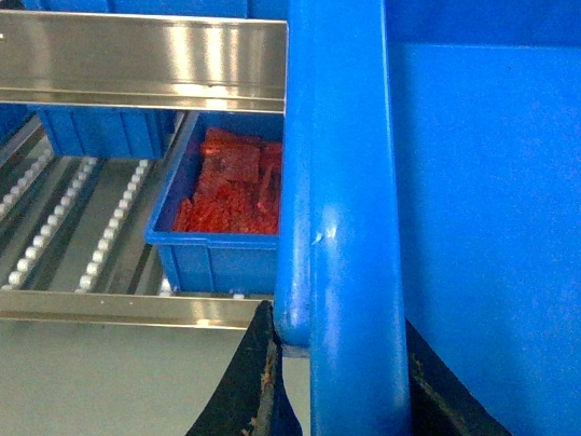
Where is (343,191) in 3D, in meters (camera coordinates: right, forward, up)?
(0.009, 0.077, 0.005)

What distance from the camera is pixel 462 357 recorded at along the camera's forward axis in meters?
0.207

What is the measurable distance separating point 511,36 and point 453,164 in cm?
10.1

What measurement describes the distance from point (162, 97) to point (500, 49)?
15.09 inches

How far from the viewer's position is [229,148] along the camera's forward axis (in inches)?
37.70

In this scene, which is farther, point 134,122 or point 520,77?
point 134,122

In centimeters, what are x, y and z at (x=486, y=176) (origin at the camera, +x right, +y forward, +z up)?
(11.2, 24.8, 2.4)

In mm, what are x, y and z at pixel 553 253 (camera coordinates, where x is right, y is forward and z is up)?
(144, 236, -19)

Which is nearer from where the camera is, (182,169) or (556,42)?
(556,42)

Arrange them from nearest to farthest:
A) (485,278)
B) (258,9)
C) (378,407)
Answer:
(378,407)
(485,278)
(258,9)

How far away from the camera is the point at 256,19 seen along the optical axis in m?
0.441

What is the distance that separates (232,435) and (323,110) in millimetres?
58

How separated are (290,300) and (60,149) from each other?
1.087 m

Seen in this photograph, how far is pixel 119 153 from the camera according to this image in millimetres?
1002

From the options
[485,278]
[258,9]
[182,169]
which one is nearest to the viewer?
[485,278]

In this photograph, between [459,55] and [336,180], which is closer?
[336,180]

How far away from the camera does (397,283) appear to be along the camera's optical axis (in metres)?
0.071

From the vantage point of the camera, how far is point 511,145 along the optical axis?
25.6 centimetres

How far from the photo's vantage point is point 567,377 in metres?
0.209

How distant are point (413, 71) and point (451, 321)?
15.3 cm

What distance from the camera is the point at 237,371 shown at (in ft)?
0.245

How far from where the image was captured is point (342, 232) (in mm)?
74

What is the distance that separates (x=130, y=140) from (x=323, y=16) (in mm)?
990
